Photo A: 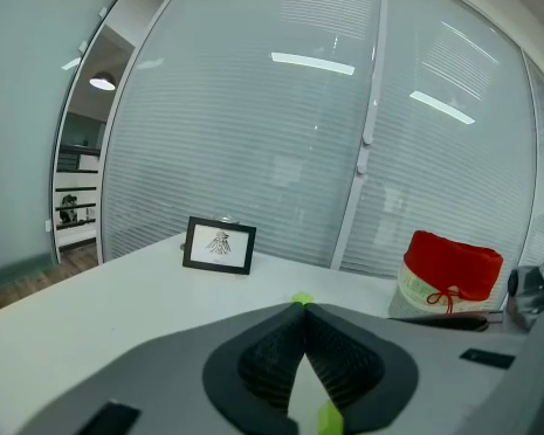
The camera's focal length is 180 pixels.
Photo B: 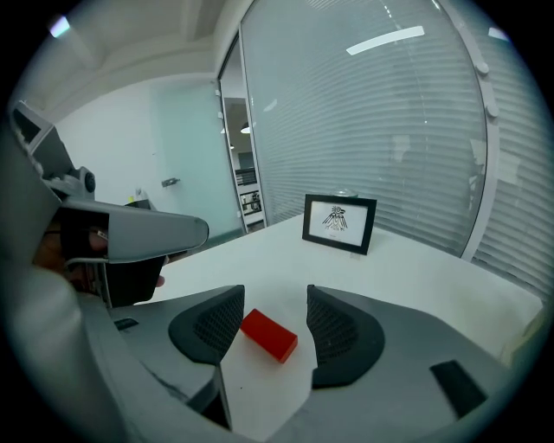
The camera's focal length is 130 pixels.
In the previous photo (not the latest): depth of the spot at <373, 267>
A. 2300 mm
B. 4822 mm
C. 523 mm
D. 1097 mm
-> C.
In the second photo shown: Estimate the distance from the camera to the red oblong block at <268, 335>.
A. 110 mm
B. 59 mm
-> A.
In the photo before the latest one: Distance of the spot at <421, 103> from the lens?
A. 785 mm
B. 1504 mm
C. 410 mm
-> C.
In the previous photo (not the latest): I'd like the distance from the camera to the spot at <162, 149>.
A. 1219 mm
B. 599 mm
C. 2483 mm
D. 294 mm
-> B.
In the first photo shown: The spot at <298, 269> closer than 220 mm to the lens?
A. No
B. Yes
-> A.
